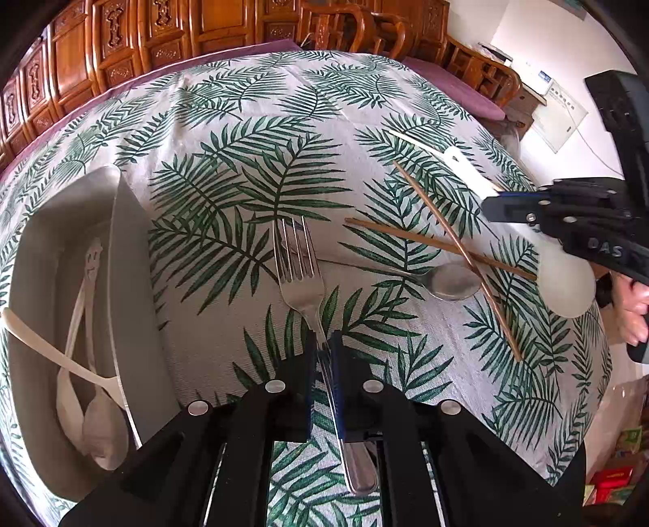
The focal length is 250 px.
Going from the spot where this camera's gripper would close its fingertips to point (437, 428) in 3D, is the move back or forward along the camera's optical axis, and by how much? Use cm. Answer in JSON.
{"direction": "back", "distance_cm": 7.0}

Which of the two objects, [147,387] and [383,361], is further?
[383,361]

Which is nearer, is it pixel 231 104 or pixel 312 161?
pixel 312 161

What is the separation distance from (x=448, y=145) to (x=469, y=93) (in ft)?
2.73

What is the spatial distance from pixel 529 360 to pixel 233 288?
0.24 meters

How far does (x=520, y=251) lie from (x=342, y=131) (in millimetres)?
227

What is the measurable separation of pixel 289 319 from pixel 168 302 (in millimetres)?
79

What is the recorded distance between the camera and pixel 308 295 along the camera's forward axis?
15.2 cm

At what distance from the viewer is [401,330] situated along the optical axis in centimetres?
15.1

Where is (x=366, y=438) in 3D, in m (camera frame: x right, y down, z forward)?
(0.013, 0.051, 0.065)

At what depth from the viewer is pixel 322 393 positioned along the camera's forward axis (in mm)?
129

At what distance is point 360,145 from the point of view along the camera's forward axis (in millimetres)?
223

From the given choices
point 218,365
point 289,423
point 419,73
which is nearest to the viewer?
point 289,423

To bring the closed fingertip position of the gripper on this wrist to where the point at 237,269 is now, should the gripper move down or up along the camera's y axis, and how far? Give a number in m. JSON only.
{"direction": "up", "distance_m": 0.039}

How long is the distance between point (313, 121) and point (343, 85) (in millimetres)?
138

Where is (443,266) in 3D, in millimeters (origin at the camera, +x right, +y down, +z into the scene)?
(87, -7, 169)

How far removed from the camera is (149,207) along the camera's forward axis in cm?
16.2

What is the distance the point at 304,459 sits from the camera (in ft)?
0.36

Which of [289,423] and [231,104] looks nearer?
[289,423]

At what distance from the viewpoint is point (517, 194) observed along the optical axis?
121mm

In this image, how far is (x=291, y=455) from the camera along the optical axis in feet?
0.37

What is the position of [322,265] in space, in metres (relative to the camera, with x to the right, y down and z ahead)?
(-0.001, -0.007, 0.162)

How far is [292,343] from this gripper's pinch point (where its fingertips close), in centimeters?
2.0

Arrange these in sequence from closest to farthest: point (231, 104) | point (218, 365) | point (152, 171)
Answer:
point (218, 365) < point (152, 171) < point (231, 104)

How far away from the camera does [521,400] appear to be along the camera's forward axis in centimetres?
13.7

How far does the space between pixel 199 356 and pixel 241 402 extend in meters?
0.07

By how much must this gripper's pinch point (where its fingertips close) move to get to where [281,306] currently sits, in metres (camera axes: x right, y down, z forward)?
(-0.025, -0.017, 0.017)
